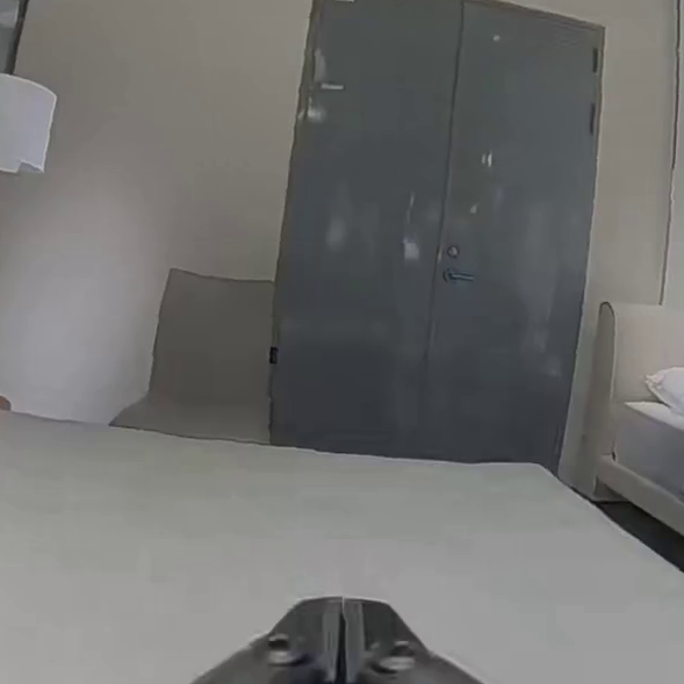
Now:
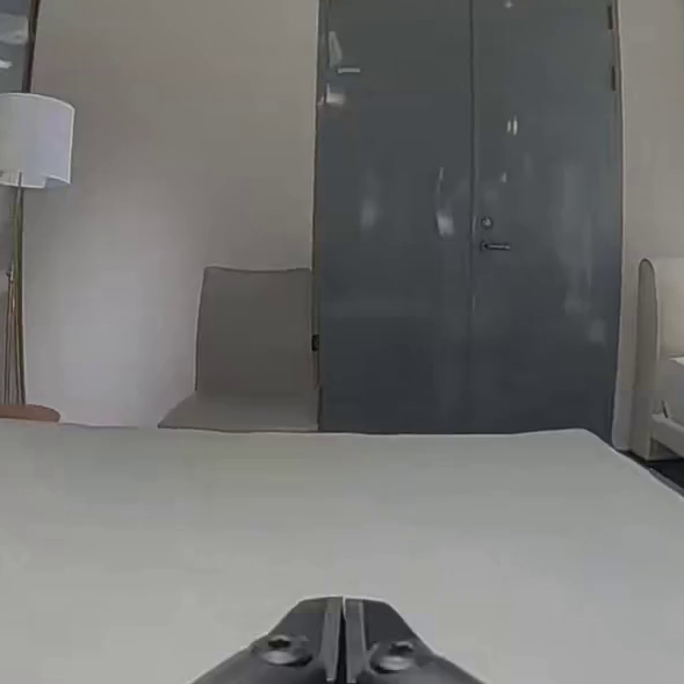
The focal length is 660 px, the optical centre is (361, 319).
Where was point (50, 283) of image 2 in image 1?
[12, 270]
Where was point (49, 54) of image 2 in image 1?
[35, 39]
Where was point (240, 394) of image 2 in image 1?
[194, 399]
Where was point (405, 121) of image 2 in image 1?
[383, 143]
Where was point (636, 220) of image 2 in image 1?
[601, 263]
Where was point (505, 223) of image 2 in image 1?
[471, 254]
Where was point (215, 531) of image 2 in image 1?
[167, 534]
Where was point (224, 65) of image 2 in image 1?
[209, 69]
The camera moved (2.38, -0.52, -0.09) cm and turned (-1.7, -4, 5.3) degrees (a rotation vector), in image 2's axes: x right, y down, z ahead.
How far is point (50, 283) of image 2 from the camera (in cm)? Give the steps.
Match in image 1: (12, 270)
Lens distortion: too large to triangulate
Depth by eye ≈ 280.8 cm
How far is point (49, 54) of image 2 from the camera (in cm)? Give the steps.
Match in image 1: (35, 39)
Lens distortion: too large to triangulate
Depth by eye ≈ 276.8 cm
